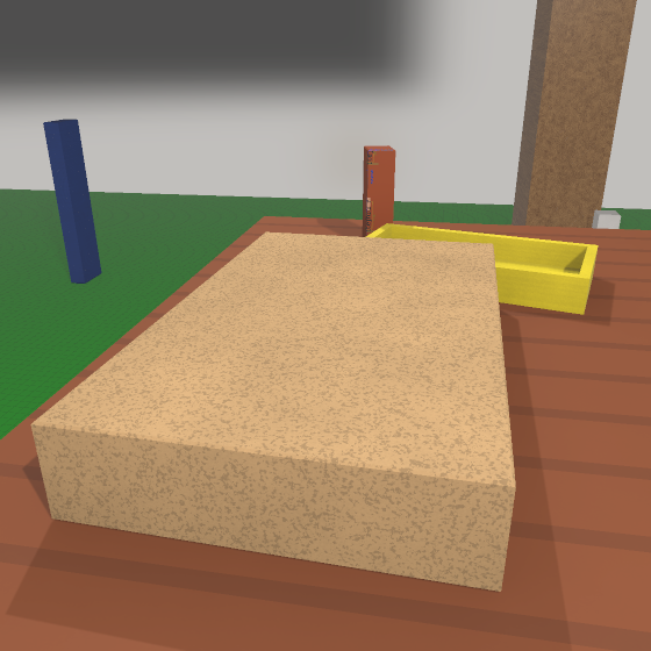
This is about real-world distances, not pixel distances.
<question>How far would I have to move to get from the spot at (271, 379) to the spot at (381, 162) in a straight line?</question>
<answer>29 cm</answer>
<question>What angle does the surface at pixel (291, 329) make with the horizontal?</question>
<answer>0°</answer>
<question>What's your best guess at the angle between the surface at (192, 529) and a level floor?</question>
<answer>90°</answer>
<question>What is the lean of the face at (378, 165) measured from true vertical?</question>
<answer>0°</answer>
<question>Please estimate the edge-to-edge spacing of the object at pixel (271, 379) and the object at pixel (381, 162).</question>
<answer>10 cm</answer>
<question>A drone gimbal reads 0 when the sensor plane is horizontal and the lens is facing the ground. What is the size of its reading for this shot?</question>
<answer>67°</answer>
